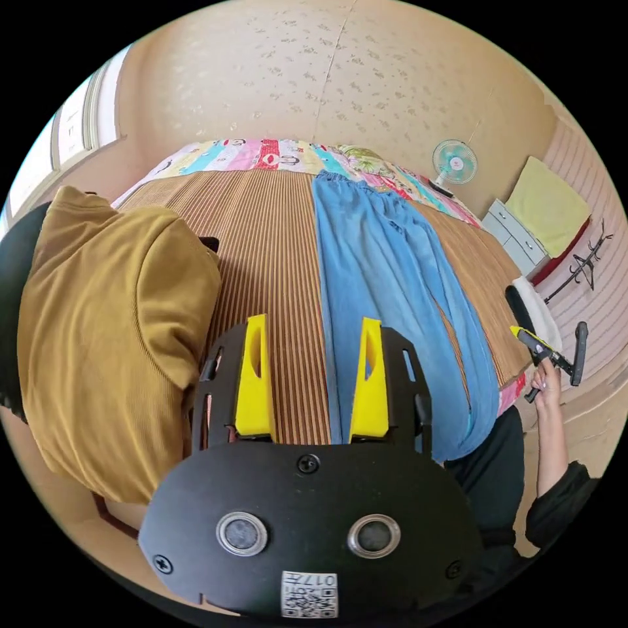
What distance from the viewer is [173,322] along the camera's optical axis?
131 millimetres

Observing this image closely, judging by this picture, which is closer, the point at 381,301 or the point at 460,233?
the point at 381,301

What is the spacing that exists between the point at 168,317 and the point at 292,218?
403 millimetres

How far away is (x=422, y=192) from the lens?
0.893 metres

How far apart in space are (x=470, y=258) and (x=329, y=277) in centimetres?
70.7

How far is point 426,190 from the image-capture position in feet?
3.129

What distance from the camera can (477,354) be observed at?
12.98 inches

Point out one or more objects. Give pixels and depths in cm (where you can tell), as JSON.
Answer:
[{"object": "light blue jeans", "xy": [379, 261], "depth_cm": 39.5}, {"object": "patchwork quilt", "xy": [261, 154]}, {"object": "mustard-yellow garment", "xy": [104, 326]}]

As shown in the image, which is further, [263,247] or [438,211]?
[438,211]

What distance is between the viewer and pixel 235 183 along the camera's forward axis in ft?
1.599

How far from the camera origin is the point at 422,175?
117.6 cm

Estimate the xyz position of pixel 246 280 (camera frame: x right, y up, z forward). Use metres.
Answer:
(-0.125, 0.074, 0.315)

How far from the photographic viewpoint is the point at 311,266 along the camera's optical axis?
36.0cm

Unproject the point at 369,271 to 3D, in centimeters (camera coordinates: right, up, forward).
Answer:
(11.3, 10.5, 37.3)

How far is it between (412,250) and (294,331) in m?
0.401

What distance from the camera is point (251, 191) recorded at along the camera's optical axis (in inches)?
18.57

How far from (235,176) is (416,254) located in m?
0.678
